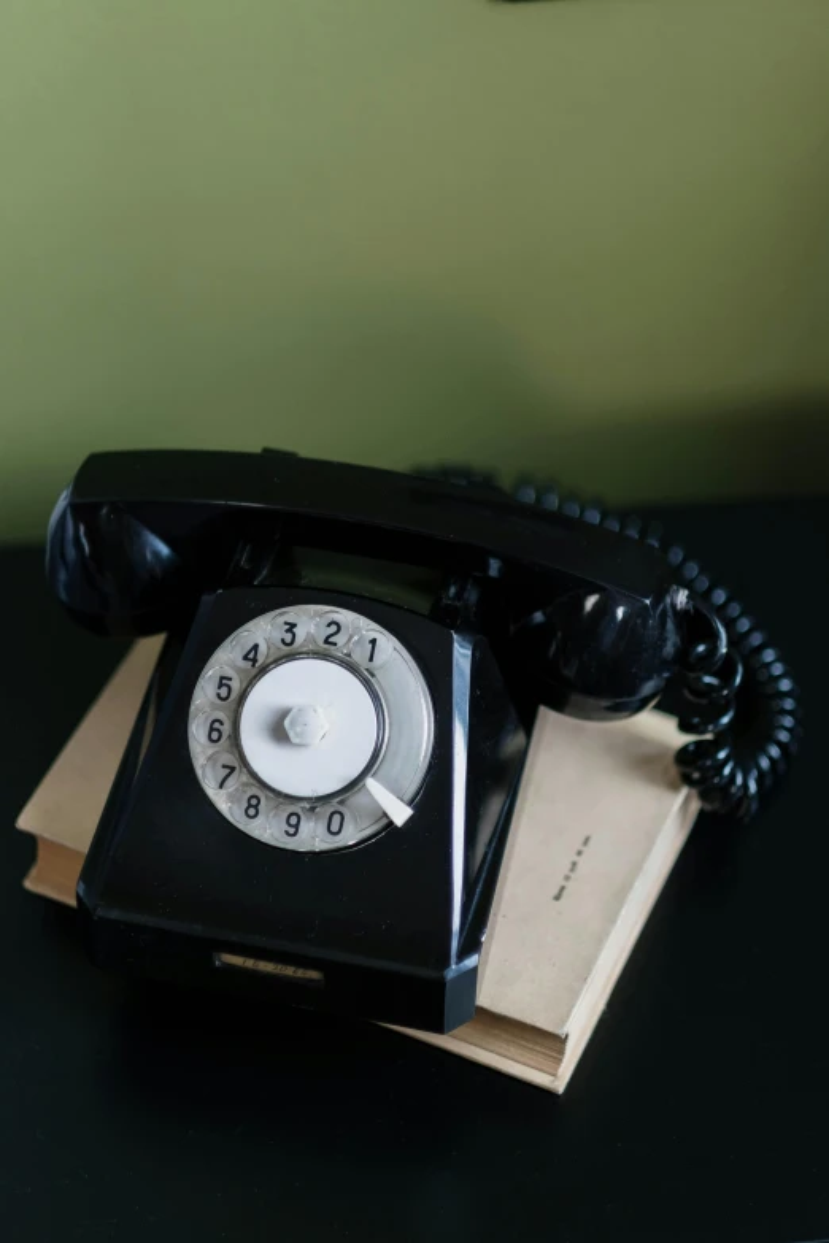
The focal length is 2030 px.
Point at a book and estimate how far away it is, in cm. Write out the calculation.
Position in the image: (542, 886)
Edge pixels: (42, 781), (651, 900)
Size in the image = √((651 − 42)² + (900 − 781)²) = 621 px
Actual size ≈ 20.8 cm
Depth = focal length × actual size ÷ size in the image = 2030 × 20.8 ÷ 621 = 68.0 cm
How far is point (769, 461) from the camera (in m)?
0.872
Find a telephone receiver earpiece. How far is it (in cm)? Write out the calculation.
Position in the image: (602, 651)
Edge pixels: (523, 662), (682, 638)
Size in the image = √((682 − 523)² + (662 − 638)²) = 161 px
Actual size ≈ 5.2 cm
Depth = focal length × actual size ÷ size in the image = 2030 × 5.2 ÷ 161 = 65.6 cm
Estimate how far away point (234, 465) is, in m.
0.664
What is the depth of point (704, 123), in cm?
73.5
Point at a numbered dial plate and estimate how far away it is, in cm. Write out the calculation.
Position in the image: (312, 729)
Edge pixels: (245, 624), (378, 831)
Size in the image = √((378 − 245)² + (831 − 624)²) = 246 px
Actual size ≈ 7.5 cm
Depth = focal length × actual size ÷ size in the image = 2030 × 7.5 ÷ 246 = 61.9 cm
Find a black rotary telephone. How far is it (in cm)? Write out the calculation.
Position in the image: (372, 711)
Edge pixels: (124, 762), (753, 623)
Size in the image = √((753 − 124)² + (762 − 623)²) = 644 px
Actual size ≈ 20.1 cm
Depth = focal length × actual size ÷ size in the image = 2030 × 20.1 ÷ 644 = 63.4 cm
